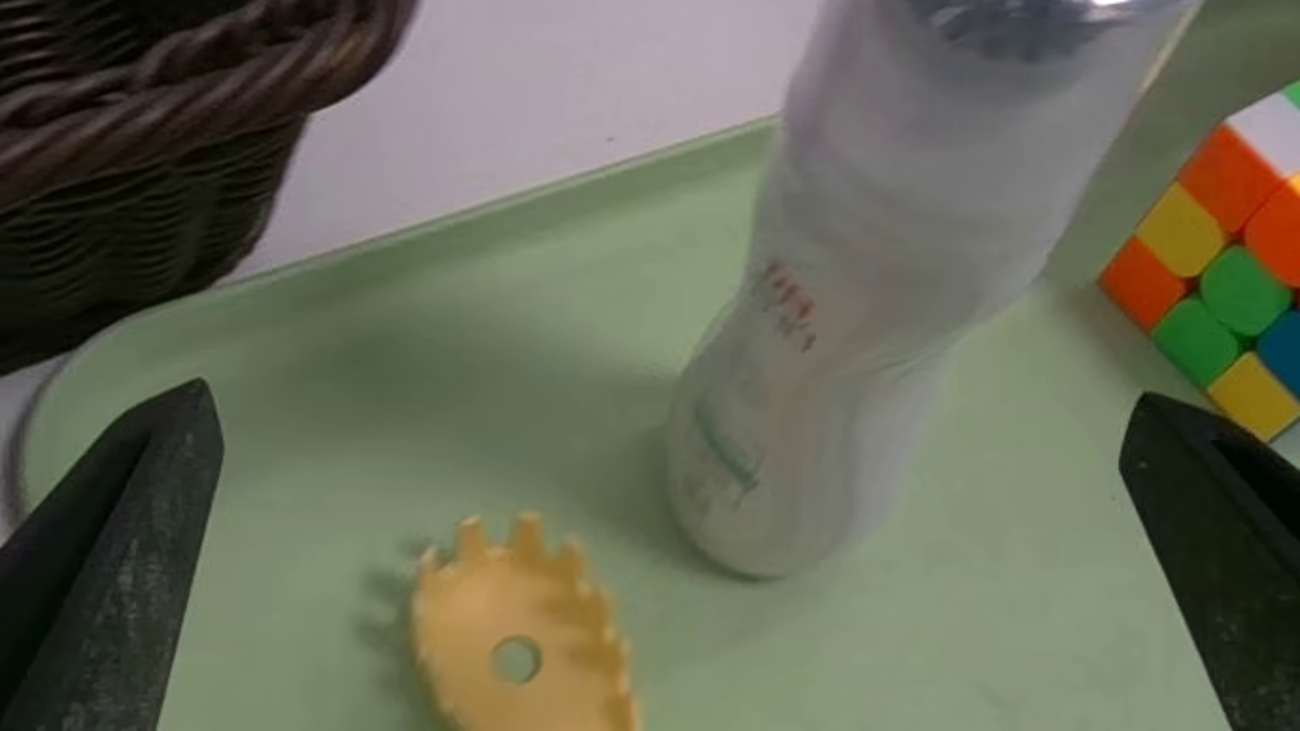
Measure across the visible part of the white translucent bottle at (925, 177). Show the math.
Physical size: about 3.9 cm
Opposite edges: (788, 93), (1047, 252)
Apparent size = sqrt((1047 - 788)^2 + (252 - 93)^2) = 304 px
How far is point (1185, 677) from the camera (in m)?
0.253
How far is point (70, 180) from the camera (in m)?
0.172
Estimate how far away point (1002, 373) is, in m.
0.284
